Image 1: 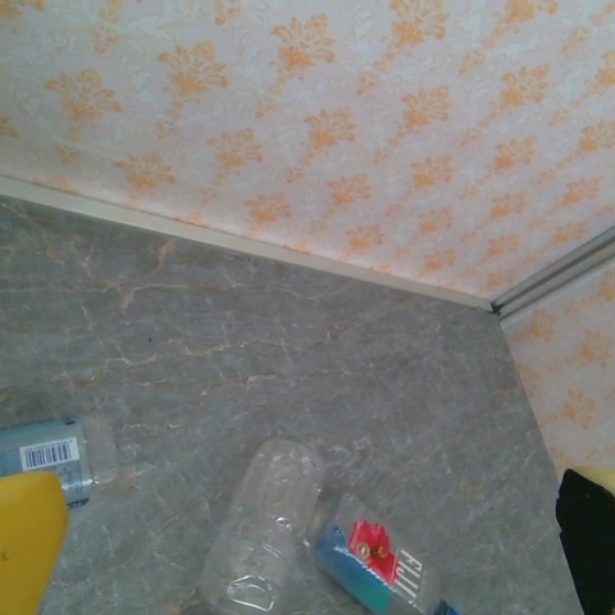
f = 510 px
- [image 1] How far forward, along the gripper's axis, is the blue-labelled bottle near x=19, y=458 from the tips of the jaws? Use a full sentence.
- In the gripper's forward direction, the gap from the tips to the blue-labelled bottle near x=19, y=458 measures 16.2 cm.
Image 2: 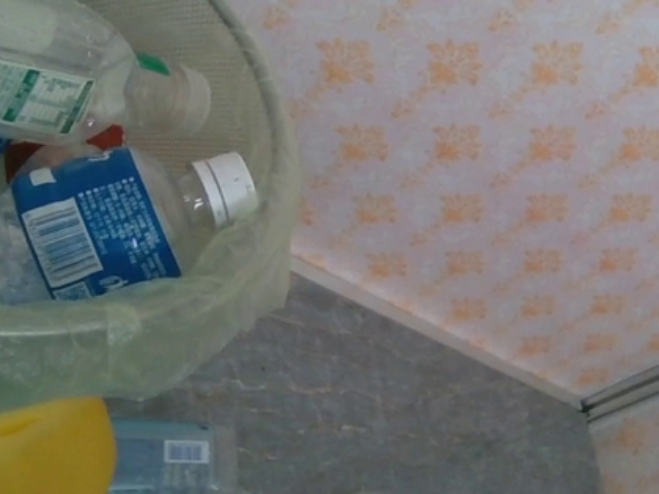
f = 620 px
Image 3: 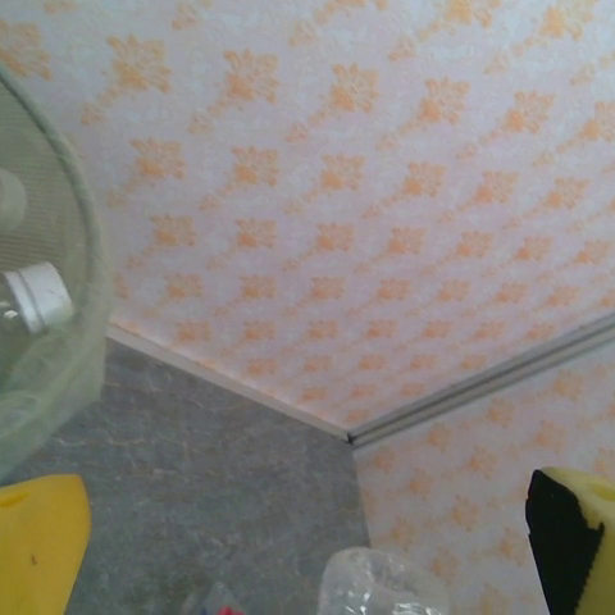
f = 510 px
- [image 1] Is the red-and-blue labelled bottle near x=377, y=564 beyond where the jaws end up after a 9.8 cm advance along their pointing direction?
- Yes.
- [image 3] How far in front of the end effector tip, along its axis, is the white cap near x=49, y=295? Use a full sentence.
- Counting only the direction the gripper points, the white cap near x=49, y=295 is ahead of the jaw tips by 13.9 cm.
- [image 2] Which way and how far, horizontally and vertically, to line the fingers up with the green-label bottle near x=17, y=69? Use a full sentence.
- Aligning the claw with the green-label bottle near x=17, y=69 in the end effector's frame takes 16.1 cm left and 0.9 cm up.
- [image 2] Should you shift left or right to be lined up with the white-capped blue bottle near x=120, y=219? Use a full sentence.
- The side of the gripper that the white-capped blue bottle near x=120, y=219 is on is the left.
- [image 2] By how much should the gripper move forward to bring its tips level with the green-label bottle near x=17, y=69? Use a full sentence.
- Looking down the gripper's axis, the fingertips are behind the green-label bottle near x=17, y=69 by 17.7 cm.
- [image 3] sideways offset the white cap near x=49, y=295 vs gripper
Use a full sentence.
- For the fingers to line up with the white cap near x=49, y=295, the hand should shift 11.9 cm left.
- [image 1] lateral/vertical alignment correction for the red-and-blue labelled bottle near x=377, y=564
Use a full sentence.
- To face the red-and-blue labelled bottle near x=377, y=564 head-on, the hand should translate 5.7 cm right and 29.2 cm down.
